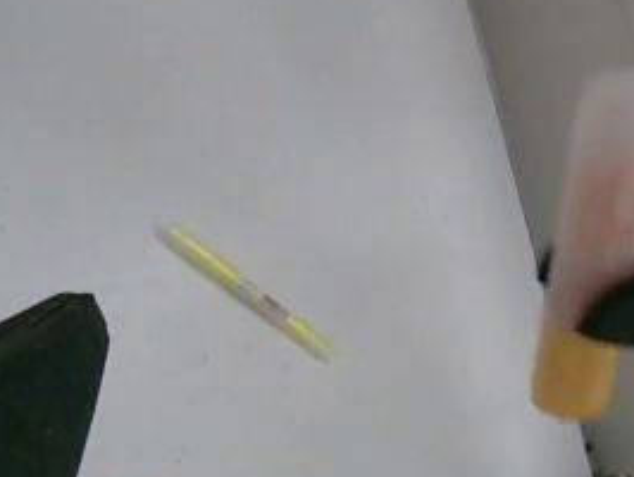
Prompt: Camera-to-point <516, 304> range?
Response: Around 0.845m.

Prompt: Determine whether point <91, 475> is positioned farther from the camera than point <425, 211>. Reply YES or NO.
Response: NO

Prompt: Taking 0.45m as the threshold, is point <406, 79> beyond it from the camera? Reply YES or NO.
Response: YES

Prompt: Depth of point <437, 84> from the viewer?
Response: About 0.815m.

Prompt: What's the depth to point <570, 67>?
Response: Around 0.952m.

Prompt: how far is it point <532, 468> to point <516, 304>
Response: They're about 0.147m apart.

Prompt: If I drew a straight line from point <437, 84> to point <425, 211>, how long would it be?
Response: About 0.138m apart.

